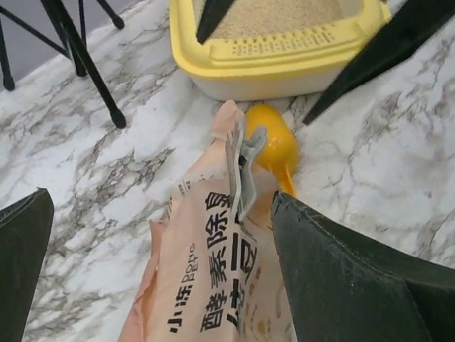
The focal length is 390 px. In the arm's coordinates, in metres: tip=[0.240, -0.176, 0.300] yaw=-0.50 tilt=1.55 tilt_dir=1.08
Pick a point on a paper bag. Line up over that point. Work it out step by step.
Paper bag: at (208, 322)
Going straight down, the gripper lands at: (203, 301)
Error right in the image ≈ 0.003 m
Error up in the image ≈ -0.014 m
Image right, in the arm's axes = (cos(yaw), sin(yaw)) = (cos(-0.50), sin(-0.50)) = (0.878, -0.479)
Image up, in the arm's axes = (-sin(yaw), cos(yaw)) = (0.479, 0.878)
Move = error right × image right + error up × image up = 0.003 × (0.878, -0.479) + (-0.014) × (0.479, 0.878) = (-0.004, -0.014) m
Target = tip + move = (0.240, -0.176) + (-0.004, -0.014) = (0.236, -0.190) m
Distance to move = √((-0.004)² + (-0.014)²) = 0.015 m
Lined up before moving (within 0.02 m)? 0.015 < 0.02, so yes
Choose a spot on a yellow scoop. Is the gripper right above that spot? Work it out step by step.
Yellow scoop: at (278, 158)
Going straight down, the gripper lands at: (203, 301)
Error right in the image ≈ 0.077 m
Error up in the image ≈ 0.196 m
Image right, in the arm's axes = (cos(yaw), sin(yaw)) = (cos(-0.50), sin(-0.50)) = (0.878, -0.479)
Image up, in the arm's axes = (-sin(yaw), cos(yaw)) = (0.479, 0.878)
Move = error right × image right + error up × image up = 0.077 × (0.878, -0.479) + 0.196 × (0.479, 0.878) = (0.161, 0.135) m
Target = tip + move = (0.240, -0.176) + (0.161, 0.135) = (0.401, -0.041) m
Distance to move = √(0.161² + 0.135²) = 0.210 m
Lined up (within 0.02 m)? 0.210 ≥ 0.02, so no
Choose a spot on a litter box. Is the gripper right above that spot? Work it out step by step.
Litter box: at (291, 61)
Going straight down, the gripper lands at: (203, 301)
Error right in the image ≈ 0.107 m
Error up in the image ≈ 0.294 m
Image right, in the arm's axes = (cos(yaw), sin(yaw)) = (cos(-0.50), sin(-0.50)) = (0.878, -0.479)
Image up, in the arm's axes = (-sin(yaw), cos(yaw)) = (0.479, 0.878)
Move = error right × image right + error up × image up = 0.107 × (0.878, -0.479) + 0.294 × (0.479, 0.878) = (0.235, 0.207) m
Target = tip + move = (0.240, -0.176) + (0.235, 0.207) = (0.475, 0.031) m
Distance to move = √(0.235² + 0.207²) = 0.313 m
Lined up (within 0.02 m)? 0.313 ≥ 0.02, so no
